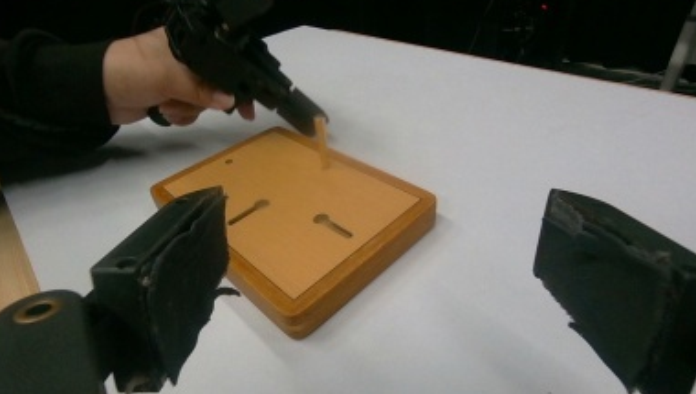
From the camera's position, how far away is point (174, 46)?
28.0cm

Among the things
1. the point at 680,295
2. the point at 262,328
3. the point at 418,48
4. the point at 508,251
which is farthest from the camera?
the point at 418,48

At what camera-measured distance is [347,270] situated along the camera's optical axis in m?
0.209

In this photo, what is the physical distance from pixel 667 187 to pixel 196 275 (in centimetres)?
31.6

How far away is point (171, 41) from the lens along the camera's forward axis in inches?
11.03

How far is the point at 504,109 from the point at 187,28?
0.952 feet

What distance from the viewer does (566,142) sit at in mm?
330

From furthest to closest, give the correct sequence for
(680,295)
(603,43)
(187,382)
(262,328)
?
(603,43) > (262,328) > (187,382) > (680,295)

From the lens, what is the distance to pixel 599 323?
0.255ft

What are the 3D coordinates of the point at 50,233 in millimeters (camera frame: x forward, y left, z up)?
(288, 220, -27)

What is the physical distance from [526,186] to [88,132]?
354 millimetres

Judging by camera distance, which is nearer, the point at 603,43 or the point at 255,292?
the point at 255,292

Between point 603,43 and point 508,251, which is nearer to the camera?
point 508,251

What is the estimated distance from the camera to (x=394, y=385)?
0.179 meters

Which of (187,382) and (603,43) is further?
(603,43)

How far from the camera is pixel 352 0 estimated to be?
1.577 m

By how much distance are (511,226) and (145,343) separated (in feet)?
0.773

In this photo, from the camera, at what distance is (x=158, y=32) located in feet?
0.994

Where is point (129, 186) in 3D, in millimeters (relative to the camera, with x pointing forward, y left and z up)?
(333, 186, 9)

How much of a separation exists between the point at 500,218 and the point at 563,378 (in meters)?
0.108

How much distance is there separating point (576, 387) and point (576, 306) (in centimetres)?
11.8

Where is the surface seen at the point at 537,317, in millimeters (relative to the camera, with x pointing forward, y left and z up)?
(201, -95, -61)

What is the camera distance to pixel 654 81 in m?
1.670
